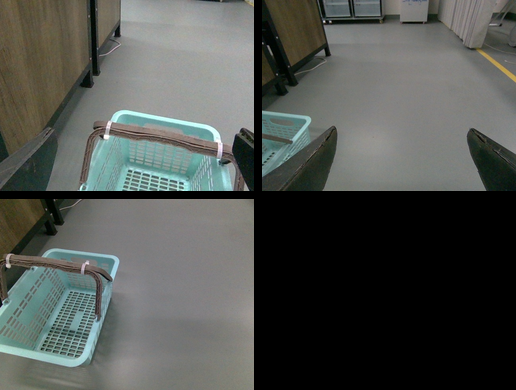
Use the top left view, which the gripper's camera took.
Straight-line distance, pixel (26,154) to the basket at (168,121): 21.5 inches.
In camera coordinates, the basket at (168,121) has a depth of 23.6 inches.
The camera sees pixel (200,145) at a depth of 14.8 inches.
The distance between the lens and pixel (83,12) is 37.5 inches.
